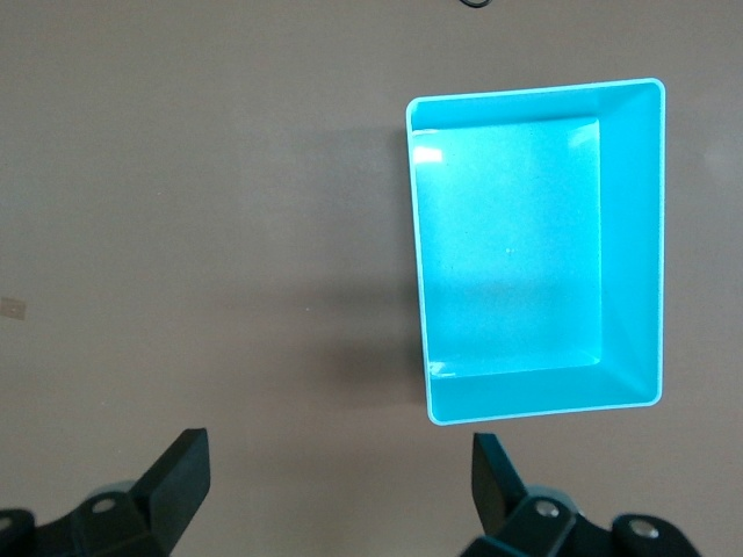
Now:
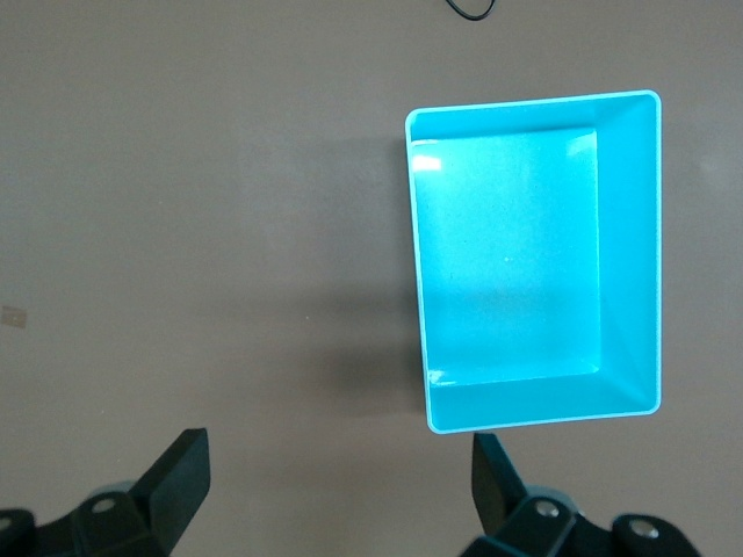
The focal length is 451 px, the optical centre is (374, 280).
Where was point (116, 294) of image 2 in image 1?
[115, 286]
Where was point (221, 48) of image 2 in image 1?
[219, 36]
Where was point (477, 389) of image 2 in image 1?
[478, 381]
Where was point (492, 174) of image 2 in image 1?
[494, 165]
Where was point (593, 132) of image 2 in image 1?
[596, 122]
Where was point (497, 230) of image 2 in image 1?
[498, 221]
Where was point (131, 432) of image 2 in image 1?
[132, 424]
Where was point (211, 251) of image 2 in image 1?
[211, 242]
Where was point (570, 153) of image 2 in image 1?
[573, 143]
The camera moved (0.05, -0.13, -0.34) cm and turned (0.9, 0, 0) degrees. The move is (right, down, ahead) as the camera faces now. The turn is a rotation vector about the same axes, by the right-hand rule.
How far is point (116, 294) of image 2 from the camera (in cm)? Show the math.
Match in image 1: (115, 286)
Lens distortion: small
With the camera's turn undone = (115, 286) rotated by (-0.9, 0, 0) degrees = (115, 293)
Shift in x = 115 − 116 = -1 px, too small to triangulate
Estimated depth ≈ 53.5 cm
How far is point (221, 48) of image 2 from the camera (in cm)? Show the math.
Match in image 1: (219, 36)
Lens distortion: small
With the camera's turn undone = (219, 36) rotated by (-0.9, 0, 0) degrees = (220, 45)
Shift in y = 45 − 48 = -3 px, too small to triangulate
Estimated depth ≈ 50.1 cm
